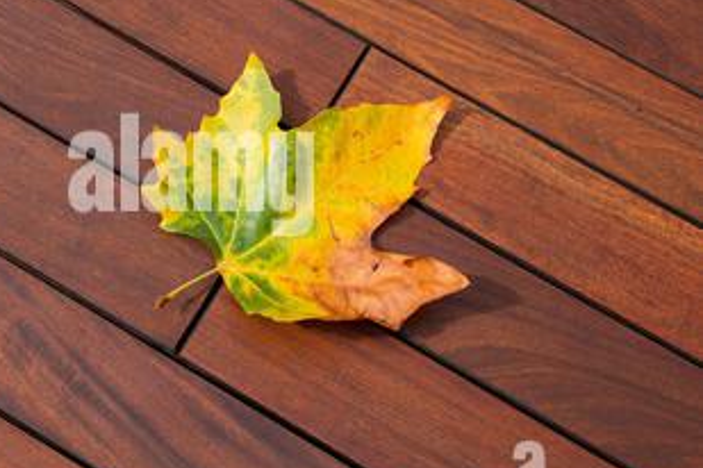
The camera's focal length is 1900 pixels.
Q1. How far into the scene is the maple leaf at pixel (324, 191), counting from the camera? [mm] Number only.
A1. 1011

Q2. Tell me how far into the scene pixel (133, 60) sits, measured from the camera. [mm] Number only.
A2. 1073

Q3. Work out how far pixel (80, 35) is from the camera's viewpoint. [mm] Number only.
A3. 1077

